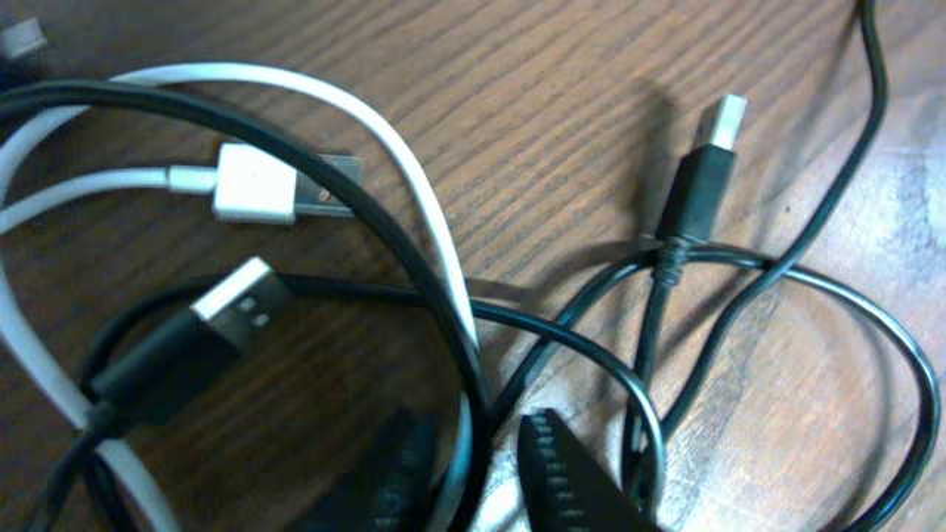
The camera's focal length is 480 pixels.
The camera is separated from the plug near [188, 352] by 8 centimetres.
